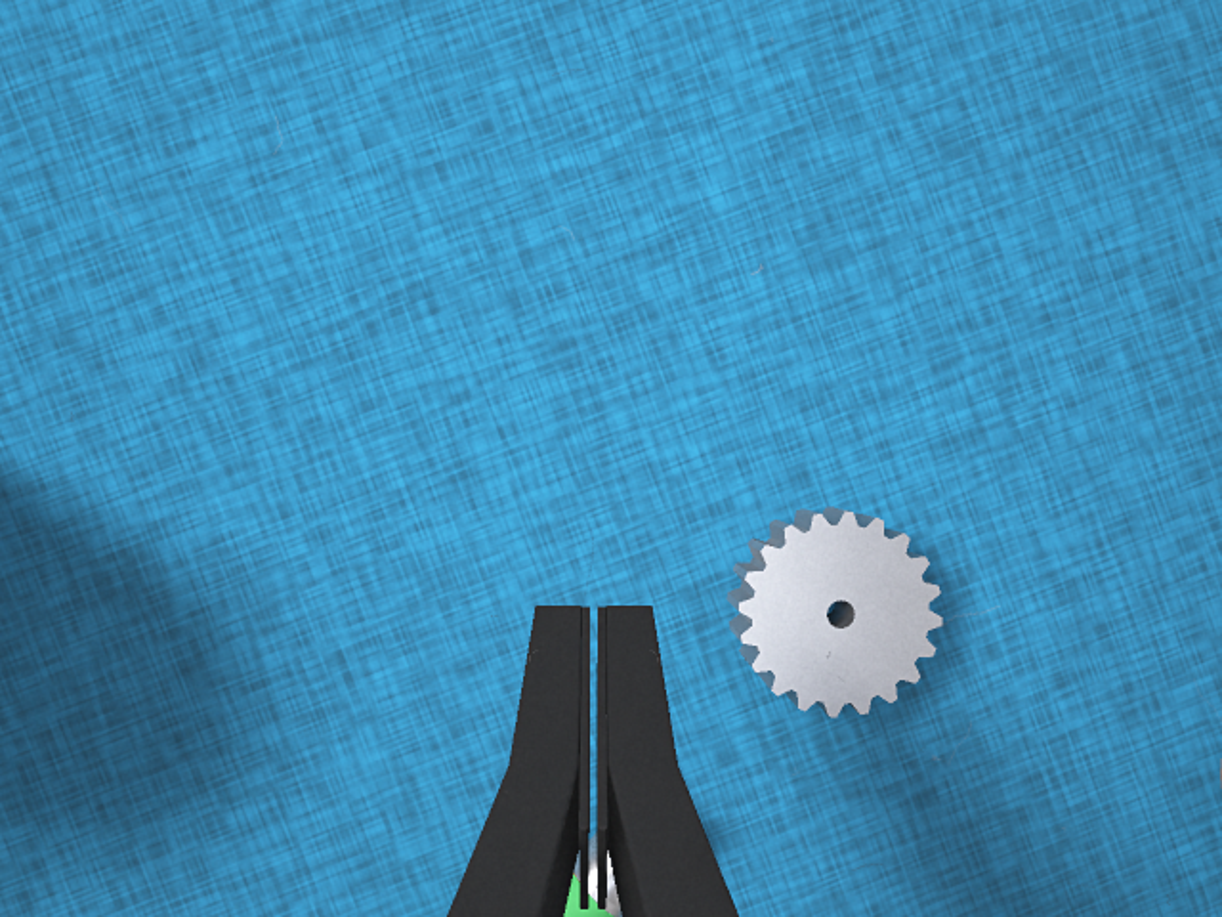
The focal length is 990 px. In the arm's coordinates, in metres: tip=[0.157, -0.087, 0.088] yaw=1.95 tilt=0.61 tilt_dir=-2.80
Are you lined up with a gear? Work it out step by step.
Gear: at (858, 625)
Spot straight below the gripper: (585, 576)
Error right in the picture ~ 0.064 m
Error up in the picture ~ -0.010 m
Picture right, in the arm's axes = (cos(yaw), sin(yaw)) = (cos(1.95), sin(1.95)) = (-0.370, 0.929)
Picture up, in the arm's axes = (-sin(yaw), cos(yaw)) = (-0.929, -0.370)
Move = error right * picture right + error up * picture up = 0.064 * (-0.370, 0.929) + (-0.010) * (-0.929, -0.370) = (-0.014, 0.063) m
Goal = tip + move = (0.157, -0.087) + (-0.014, 0.063) = (0.143, -0.024) m
Length of the move = sqrt((-0.014)**2 + 0.063**2) = 0.065 m
Lined up (within 0.02 m)? 0.065 >= 0.02, so no
